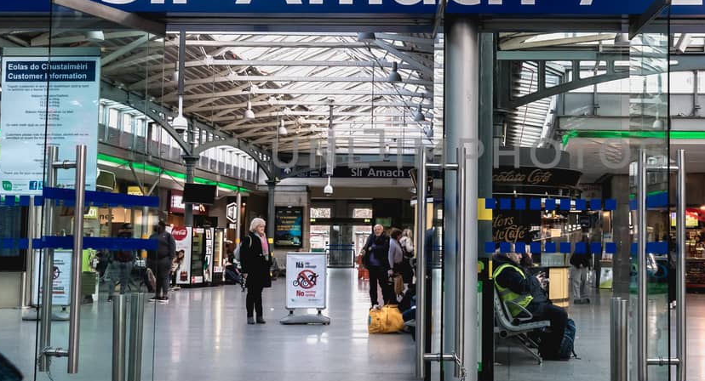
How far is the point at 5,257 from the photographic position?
546 centimetres

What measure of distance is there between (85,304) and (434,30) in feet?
6.87

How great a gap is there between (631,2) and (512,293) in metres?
1.63

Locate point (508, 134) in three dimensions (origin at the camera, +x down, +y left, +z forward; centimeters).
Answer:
(-31, -88, 566)

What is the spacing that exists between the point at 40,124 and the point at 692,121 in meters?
15.3

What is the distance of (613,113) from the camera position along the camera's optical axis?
4896mm

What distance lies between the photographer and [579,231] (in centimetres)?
512

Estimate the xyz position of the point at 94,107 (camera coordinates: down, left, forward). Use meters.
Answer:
(-0.42, 1.27, 5.20)

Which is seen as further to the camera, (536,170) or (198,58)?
(198,58)

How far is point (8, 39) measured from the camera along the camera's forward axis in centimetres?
578

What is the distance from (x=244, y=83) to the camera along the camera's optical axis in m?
30.6

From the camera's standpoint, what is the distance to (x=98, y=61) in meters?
5.18

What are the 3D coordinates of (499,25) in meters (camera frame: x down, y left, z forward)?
(-0.87, -0.78, 5.31)

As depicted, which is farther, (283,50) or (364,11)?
(283,50)

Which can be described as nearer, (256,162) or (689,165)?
(689,165)

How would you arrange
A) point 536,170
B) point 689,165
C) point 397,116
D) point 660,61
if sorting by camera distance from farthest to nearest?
point 397,116 > point 689,165 > point 536,170 > point 660,61

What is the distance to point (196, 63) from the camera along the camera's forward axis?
76.4 feet

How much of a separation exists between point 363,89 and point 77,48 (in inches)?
1063

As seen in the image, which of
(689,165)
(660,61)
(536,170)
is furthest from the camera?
(689,165)

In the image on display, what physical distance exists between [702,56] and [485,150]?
27.4 ft

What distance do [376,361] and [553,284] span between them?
4.17 m

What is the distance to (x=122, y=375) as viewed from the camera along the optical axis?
5.16m

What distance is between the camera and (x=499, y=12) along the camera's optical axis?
5.13 meters
